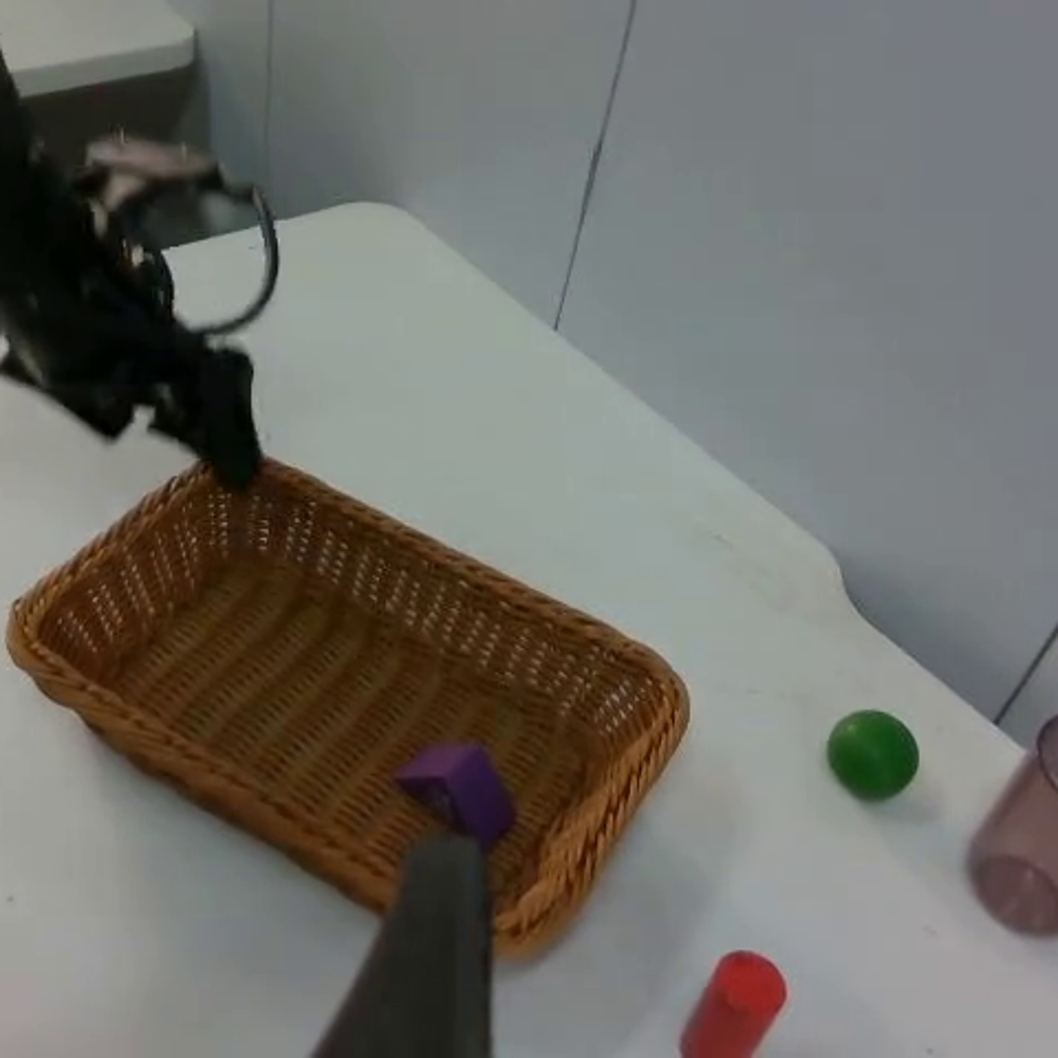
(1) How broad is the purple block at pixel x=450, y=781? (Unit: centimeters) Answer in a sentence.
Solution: The real width of the purple block at pixel x=450, y=781 is roughly 3.7 cm.
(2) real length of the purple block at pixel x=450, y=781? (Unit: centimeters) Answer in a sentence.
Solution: The length of the purple block at pixel x=450, y=781 is about 5.4 cm.
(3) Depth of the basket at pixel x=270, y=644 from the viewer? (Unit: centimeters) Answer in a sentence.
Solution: The basket at pixel x=270, y=644 lies at roughly 72.4 cm from the camera.
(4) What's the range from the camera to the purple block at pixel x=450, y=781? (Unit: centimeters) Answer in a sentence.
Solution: The purple block at pixel x=450, y=781 sits 63.1 cm from the camera.
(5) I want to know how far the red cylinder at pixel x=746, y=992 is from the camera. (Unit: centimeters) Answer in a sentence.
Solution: From where the picture was taken, the red cylinder at pixel x=746, y=992 is about 54.6 cm away.
